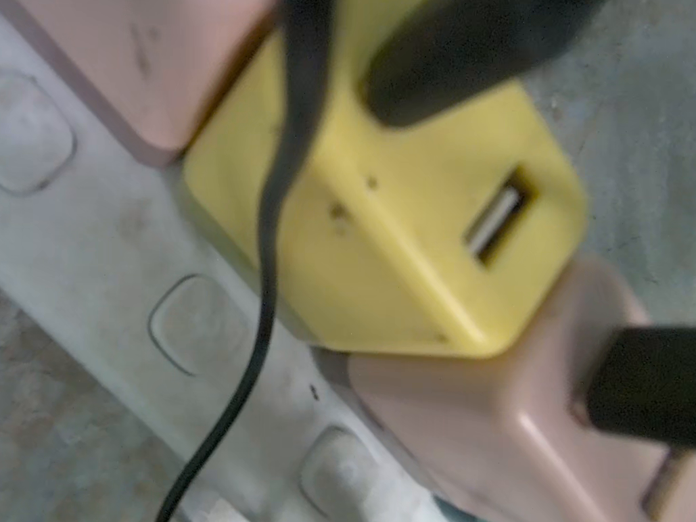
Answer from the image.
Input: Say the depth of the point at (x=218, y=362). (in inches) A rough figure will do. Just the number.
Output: 3
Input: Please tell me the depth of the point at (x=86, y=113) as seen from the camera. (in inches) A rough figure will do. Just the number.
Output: 3
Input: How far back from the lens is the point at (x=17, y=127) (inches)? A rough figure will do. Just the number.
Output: 3
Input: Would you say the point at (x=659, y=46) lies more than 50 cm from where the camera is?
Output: no
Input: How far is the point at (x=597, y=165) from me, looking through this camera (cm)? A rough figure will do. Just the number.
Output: 20
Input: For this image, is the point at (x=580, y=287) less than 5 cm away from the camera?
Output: no
